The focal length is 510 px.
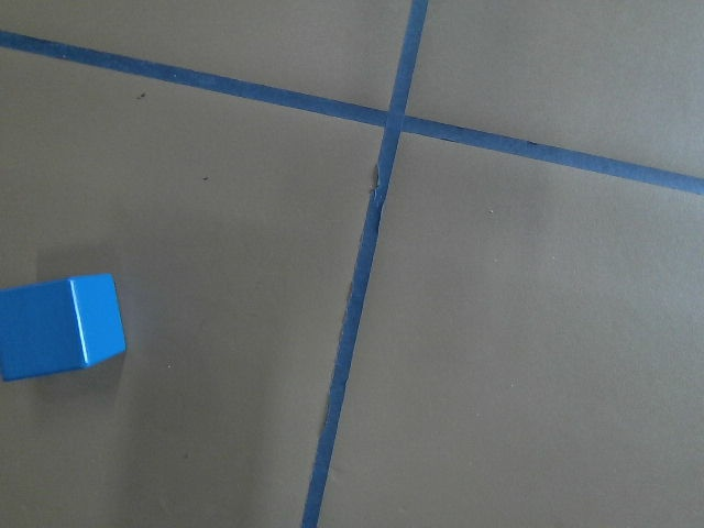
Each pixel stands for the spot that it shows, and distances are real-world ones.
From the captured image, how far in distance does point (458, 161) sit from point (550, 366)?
0.144 metres

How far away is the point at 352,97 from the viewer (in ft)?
1.047

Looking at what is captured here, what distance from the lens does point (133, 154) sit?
0.320 m

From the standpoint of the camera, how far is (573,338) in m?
0.325

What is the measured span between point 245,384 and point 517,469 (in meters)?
0.183

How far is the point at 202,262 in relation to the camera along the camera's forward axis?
0.322m

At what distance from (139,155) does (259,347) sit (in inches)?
5.60

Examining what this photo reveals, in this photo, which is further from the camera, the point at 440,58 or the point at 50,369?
the point at 440,58

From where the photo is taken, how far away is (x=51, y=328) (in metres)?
0.276

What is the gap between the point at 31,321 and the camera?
0.276 meters

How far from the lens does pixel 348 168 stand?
0.321 m

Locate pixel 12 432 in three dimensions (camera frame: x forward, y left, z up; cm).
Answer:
(32.5, 21.9, -11.0)

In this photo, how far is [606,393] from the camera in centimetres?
32.6

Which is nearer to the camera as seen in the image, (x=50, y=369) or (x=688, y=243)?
(x=50, y=369)

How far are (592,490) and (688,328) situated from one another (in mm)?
121

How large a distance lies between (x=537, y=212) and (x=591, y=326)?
0.263 ft

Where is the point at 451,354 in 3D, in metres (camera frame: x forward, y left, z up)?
(0.324, -0.063, -0.059)

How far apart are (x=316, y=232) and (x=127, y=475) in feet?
0.649

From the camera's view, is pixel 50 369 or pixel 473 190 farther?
pixel 473 190

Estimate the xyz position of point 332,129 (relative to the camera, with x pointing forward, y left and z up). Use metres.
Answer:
(0.320, 0.013, 0.084)

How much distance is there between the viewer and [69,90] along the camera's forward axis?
318 millimetres
